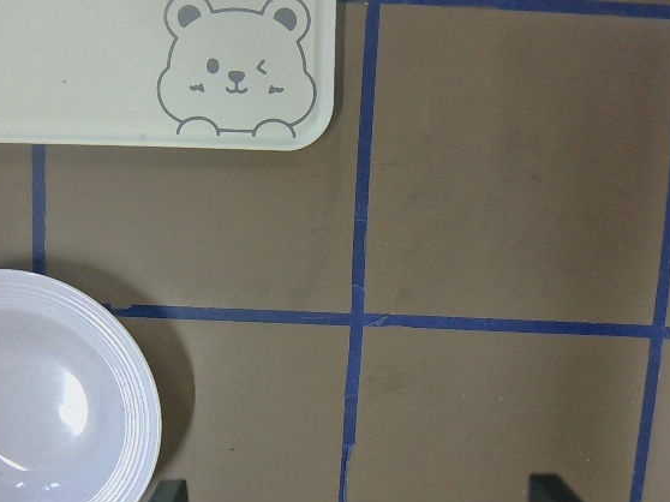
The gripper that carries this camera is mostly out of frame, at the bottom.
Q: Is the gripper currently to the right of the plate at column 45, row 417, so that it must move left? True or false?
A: true
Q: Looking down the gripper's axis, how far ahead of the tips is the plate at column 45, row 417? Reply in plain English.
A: Looking down the gripper's axis, the fingertips are behind the plate at column 45, row 417 by 27.0 cm.
